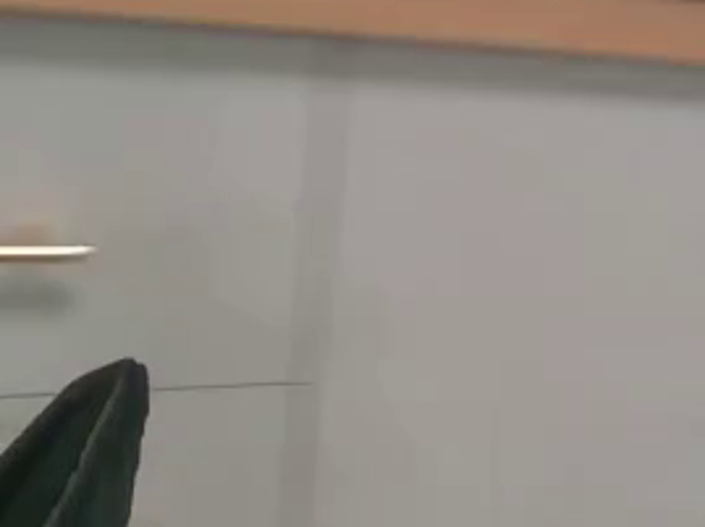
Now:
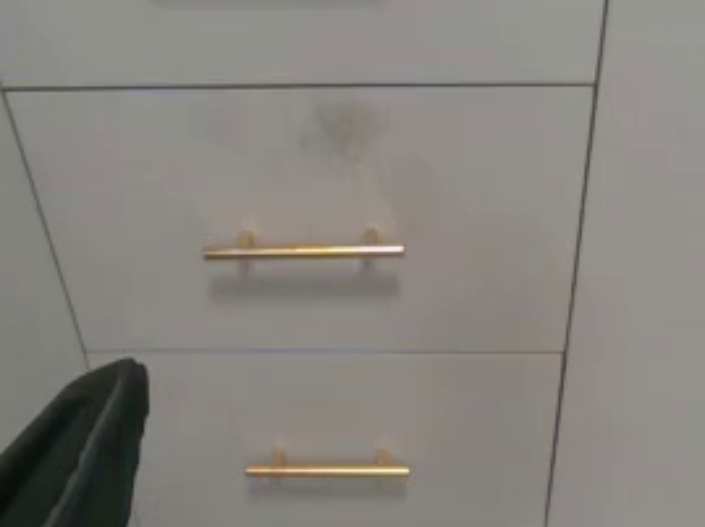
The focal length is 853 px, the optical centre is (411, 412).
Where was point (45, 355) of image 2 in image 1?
out of view
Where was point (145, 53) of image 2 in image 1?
out of view
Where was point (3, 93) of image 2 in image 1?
out of view
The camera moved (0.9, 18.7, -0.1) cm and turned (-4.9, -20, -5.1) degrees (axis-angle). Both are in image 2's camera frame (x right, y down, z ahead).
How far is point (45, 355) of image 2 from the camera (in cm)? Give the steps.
Match in image 1: out of view, so can't triangulate
Depth by eye ≈ 78.0 cm
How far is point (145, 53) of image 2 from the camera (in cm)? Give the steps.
Match in image 1: out of view, so can't triangulate
Depth by eye ≈ 59.2 cm
